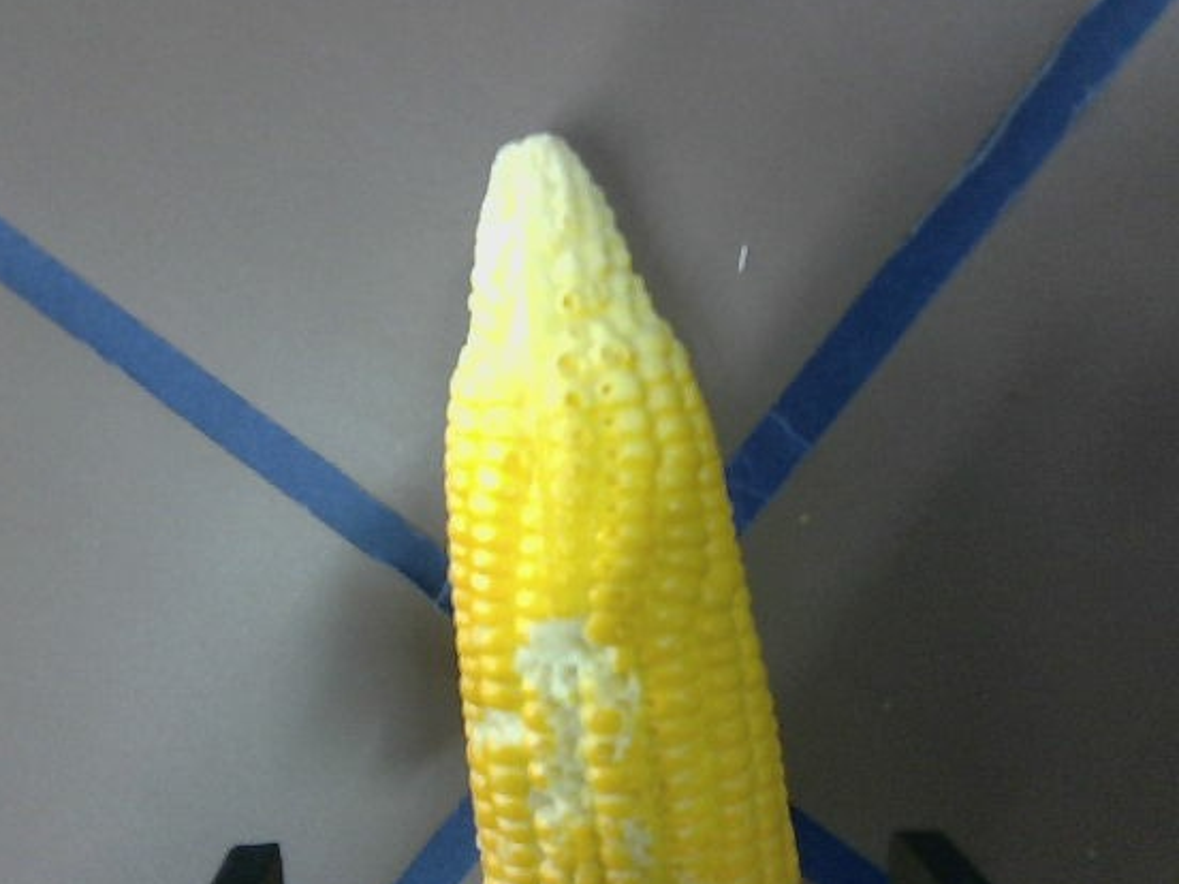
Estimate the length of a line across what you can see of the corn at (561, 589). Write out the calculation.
Physical size: about 4.3 cm
Edge pixels: (455, 604), (740, 564)
Apparent size = sqrt((740 - 455)^2 + (604 - 564)^2) = 288 px
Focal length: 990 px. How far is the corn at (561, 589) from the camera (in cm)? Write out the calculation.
Depth = focal length * physical size / apparent size = 990 * 4.3 / 288 = 14.8 cm
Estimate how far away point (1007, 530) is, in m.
0.172
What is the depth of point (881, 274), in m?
0.168
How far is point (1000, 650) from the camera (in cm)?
17.5
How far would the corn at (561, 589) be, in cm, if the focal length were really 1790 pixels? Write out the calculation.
Depth = focal length * physical size / apparent size = 1790 * 4.3 / 288 = 26.7 cm
